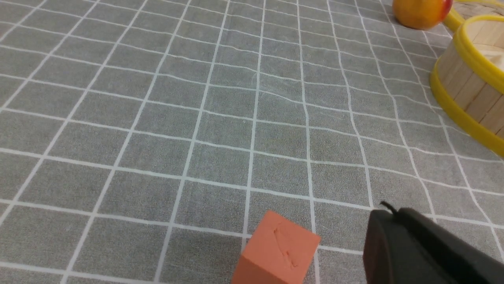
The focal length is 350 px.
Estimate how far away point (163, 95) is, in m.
0.315
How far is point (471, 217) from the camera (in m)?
0.286
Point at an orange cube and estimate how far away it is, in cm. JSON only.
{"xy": [280, 249], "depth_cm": 19.1}
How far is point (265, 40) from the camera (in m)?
0.431
